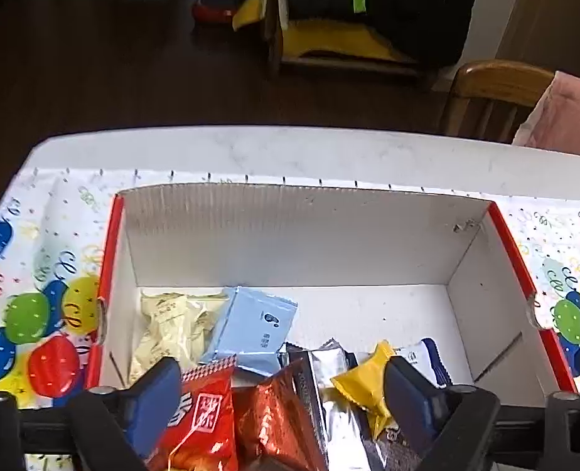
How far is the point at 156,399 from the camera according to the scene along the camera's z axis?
116 millimetres

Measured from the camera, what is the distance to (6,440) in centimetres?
7.2

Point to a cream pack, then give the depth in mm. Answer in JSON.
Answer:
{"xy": [169, 325], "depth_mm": 306}

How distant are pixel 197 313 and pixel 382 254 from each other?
0.16 m

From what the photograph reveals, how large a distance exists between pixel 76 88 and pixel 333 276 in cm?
188.5

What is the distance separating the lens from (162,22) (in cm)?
237.1

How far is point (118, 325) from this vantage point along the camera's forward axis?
0.28 metres

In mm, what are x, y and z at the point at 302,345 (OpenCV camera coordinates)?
(10, 86, 360)

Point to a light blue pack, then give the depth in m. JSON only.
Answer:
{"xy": [257, 328], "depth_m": 0.346}

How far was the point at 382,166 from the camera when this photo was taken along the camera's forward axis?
0.53m

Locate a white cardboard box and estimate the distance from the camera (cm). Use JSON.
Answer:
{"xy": [301, 219], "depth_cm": 34.2}

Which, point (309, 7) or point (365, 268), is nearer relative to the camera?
point (365, 268)

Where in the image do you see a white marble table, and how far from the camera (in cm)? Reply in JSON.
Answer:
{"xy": [320, 156], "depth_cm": 52.4}

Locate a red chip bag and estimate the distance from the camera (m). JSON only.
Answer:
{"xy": [204, 432], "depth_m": 0.239}

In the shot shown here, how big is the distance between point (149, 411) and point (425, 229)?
294mm

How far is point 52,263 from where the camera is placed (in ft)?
1.22

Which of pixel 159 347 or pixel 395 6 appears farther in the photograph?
pixel 395 6

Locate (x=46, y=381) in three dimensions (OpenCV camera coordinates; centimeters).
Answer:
(-18.3, 10.8, 30.6)

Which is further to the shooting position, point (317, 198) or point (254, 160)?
point (254, 160)

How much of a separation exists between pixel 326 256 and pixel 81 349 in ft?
0.68

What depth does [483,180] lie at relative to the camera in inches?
21.22

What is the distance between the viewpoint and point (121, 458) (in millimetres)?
70
